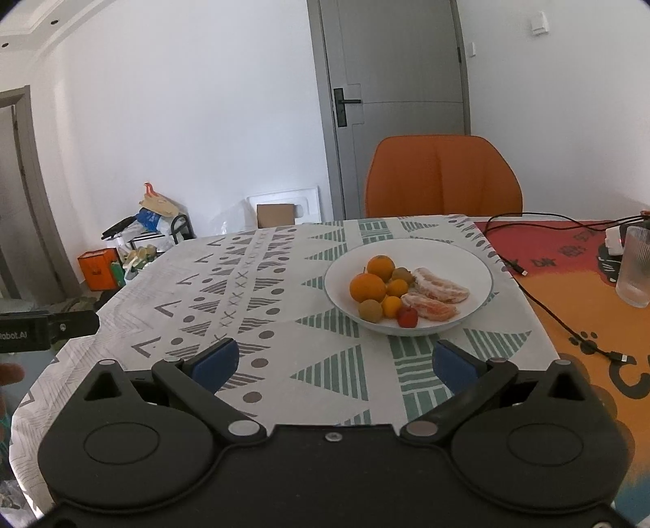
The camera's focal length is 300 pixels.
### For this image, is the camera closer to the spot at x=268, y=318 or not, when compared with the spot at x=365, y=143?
Yes

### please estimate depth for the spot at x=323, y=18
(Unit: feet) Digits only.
4.3

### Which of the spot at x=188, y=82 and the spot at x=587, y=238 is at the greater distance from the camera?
spot at x=188, y=82

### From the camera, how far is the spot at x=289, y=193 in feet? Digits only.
6.0

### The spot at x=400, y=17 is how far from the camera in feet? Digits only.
4.2

